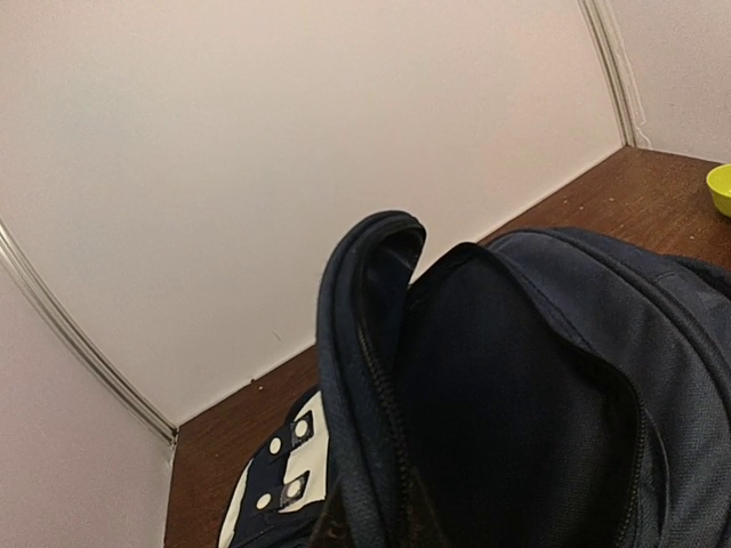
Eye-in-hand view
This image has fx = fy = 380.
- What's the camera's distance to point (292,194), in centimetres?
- Approx. 58.8 centimetres
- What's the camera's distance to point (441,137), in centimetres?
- Approx. 61.9 centimetres
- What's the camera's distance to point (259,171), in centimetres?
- Approx. 56.1 centimetres
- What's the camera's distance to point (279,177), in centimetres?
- Approx. 57.2 centimetres
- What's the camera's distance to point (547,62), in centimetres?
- Approx. 61.7 centimetres
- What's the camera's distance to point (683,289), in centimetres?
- Approx. 14.1 centimetres
